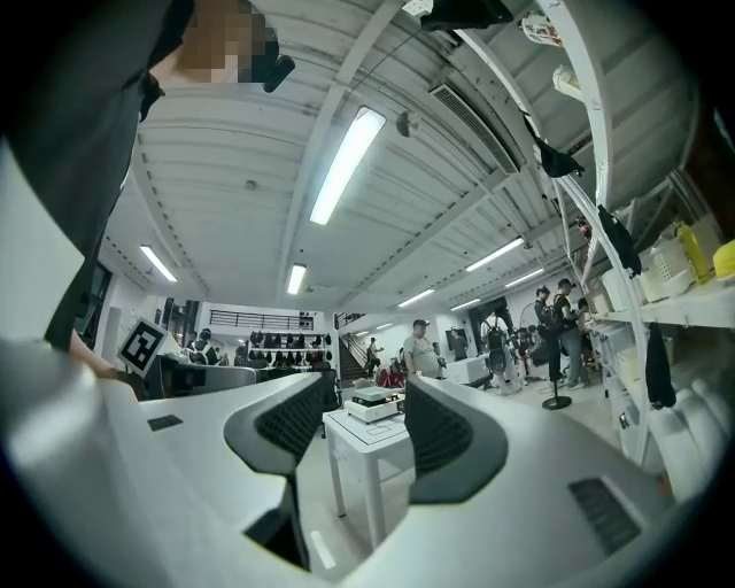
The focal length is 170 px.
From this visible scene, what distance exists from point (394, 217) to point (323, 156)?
1.265 m

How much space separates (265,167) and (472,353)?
21.050 feet

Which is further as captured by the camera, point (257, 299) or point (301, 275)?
point (257, 299)

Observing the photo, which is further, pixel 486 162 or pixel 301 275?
pixel 301 275

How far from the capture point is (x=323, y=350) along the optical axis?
4.137 meters

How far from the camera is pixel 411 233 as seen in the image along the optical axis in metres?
2.705

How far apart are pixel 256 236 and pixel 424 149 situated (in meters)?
2.479

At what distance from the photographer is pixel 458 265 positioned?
12.715ft

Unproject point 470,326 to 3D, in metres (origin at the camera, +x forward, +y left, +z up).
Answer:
(5.070, -3.395, -1.155)

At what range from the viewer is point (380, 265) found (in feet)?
11.780

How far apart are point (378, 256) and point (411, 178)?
5.439 ft

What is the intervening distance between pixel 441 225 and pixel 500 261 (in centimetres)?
259.0

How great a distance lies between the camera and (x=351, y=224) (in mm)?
2384

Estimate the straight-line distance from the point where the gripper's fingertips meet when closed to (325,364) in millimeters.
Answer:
3309

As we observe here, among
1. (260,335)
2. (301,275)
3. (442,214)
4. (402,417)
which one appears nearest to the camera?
(402,417)

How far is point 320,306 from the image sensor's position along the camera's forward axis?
16.977 ft

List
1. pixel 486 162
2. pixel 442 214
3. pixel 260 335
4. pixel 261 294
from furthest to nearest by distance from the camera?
1. pixel 261 294
2. pixel 260 335
3. pixel 442 214
4. pixel 486 162

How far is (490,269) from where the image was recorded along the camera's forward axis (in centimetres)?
398.0

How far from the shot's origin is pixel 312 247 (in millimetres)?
2771

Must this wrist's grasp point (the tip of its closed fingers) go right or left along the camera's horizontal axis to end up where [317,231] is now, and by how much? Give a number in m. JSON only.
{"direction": "left", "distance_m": 0.714}

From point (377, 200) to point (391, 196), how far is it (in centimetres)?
17.9

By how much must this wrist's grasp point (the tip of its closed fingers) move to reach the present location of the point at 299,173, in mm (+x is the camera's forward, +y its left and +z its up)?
(1274, 624, 1160)

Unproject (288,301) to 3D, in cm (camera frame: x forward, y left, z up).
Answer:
(474.3, 224.2, -29.2)

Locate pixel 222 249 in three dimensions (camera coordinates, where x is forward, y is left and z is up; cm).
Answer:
(238.5, 244.4, 70.8)

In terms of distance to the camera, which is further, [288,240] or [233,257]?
[233,257]

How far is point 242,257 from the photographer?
8.865 feet

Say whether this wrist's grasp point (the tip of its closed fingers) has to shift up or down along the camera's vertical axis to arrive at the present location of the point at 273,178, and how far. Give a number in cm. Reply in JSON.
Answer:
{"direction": "up", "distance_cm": 126.2}
